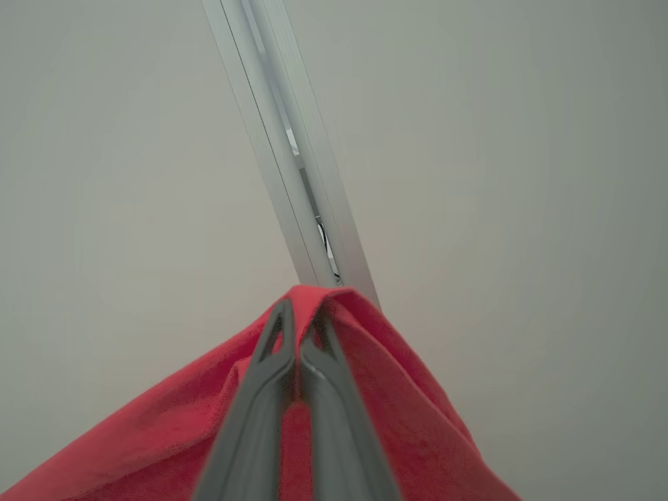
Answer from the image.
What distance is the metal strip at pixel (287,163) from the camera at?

~33.8 cm

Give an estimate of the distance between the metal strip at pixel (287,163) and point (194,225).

~12.4 cm

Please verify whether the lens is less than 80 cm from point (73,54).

yes

